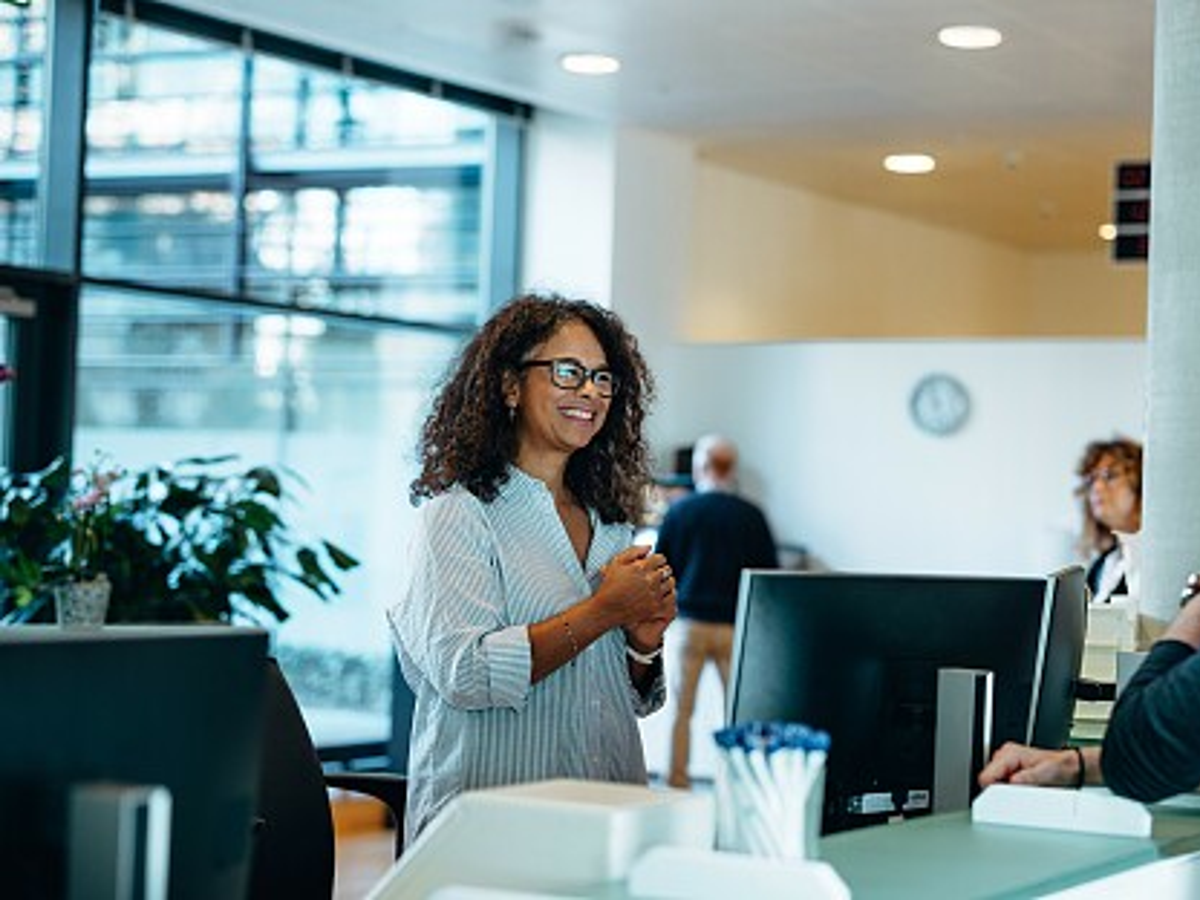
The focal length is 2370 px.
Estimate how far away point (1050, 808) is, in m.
2.857
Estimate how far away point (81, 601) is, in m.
6.852
